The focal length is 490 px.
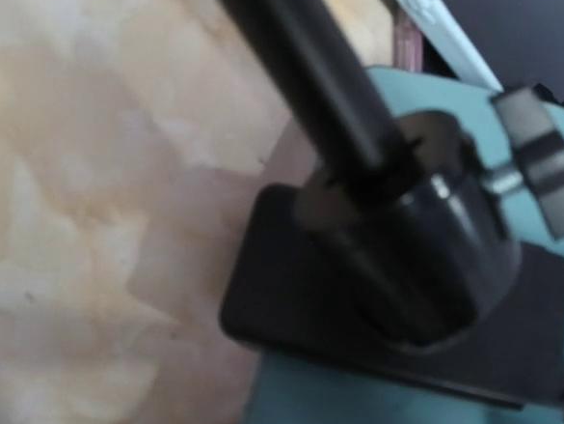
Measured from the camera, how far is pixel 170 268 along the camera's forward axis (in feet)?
0.38

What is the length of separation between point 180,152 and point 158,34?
0.03 metres

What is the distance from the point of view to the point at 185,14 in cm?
11.2

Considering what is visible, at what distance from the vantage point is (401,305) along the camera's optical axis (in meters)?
0.08

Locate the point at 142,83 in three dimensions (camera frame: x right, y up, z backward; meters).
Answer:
(-0.032, 0.029, -0.108)

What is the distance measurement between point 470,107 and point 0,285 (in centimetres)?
12.1

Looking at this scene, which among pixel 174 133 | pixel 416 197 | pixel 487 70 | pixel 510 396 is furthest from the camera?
pixel 487 70

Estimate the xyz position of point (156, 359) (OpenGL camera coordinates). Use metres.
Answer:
(-0.030, -0.036, -0.114)

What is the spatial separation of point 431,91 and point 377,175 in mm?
65

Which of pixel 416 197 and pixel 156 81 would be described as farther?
pixel 156 81

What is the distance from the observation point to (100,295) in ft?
0.35

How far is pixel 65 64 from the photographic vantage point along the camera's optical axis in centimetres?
9.8

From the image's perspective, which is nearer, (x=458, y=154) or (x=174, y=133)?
(x=458, y=154)

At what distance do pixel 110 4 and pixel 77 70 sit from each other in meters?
0.02

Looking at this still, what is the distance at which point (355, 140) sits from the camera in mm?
70

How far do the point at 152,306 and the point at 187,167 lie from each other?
0.03 metres

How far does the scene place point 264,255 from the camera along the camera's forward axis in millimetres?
105

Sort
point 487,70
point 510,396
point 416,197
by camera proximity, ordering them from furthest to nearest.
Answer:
point 487,70
point 510,396
point 416,197

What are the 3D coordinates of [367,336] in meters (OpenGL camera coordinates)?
(0.017, -0.025, -0.097)

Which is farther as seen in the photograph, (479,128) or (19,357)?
(479,128)

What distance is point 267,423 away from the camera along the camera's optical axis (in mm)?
110

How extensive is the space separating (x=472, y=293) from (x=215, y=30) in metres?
0.09

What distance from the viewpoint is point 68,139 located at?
0.10m
